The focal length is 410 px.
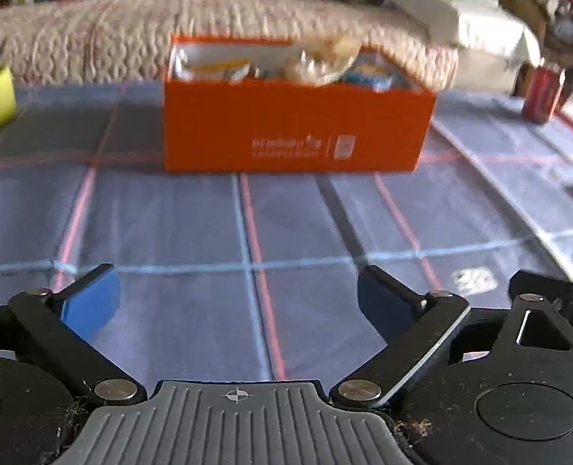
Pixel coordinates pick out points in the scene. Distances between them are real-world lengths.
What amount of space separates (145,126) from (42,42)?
58.4cm

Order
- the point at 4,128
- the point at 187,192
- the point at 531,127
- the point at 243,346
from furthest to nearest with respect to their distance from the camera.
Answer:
the point at 531,127
the point at 4,128
the point at 187,192
the point at 243,346

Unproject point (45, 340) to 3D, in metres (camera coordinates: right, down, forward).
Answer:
(-0.048, 0.024, 0.073)

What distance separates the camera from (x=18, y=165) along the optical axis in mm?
395

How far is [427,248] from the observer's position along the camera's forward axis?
38.1 cm

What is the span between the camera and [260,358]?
0.905 ft

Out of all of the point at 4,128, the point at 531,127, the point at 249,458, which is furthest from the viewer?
the point at 531,127

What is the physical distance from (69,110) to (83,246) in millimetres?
287

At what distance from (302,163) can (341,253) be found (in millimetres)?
124

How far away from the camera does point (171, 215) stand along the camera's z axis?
37.2 cm

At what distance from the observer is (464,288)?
34.6cm

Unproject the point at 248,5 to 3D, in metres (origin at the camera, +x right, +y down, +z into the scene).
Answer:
(-0.103, -0.675, 1.098)

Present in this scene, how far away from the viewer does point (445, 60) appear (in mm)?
1071

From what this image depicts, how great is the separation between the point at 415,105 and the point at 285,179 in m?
0.16

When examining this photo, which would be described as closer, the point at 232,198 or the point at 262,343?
the point at 262,343

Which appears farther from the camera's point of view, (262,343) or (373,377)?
(262,343)

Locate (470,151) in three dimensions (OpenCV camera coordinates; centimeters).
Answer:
(26.9, -10.9, 54.9)

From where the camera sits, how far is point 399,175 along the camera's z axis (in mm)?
471

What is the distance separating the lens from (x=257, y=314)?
304 millimetres

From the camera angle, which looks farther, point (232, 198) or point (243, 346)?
point (232, 198)

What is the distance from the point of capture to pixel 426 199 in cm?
44.3

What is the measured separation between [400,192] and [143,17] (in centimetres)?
83.9

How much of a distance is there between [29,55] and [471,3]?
1.30m
